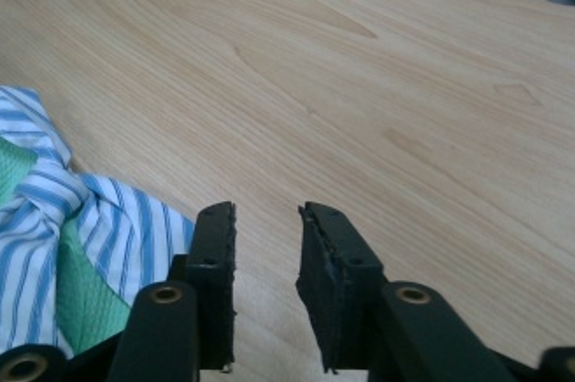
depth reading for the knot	143 millimeters.
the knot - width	23 millimeters.
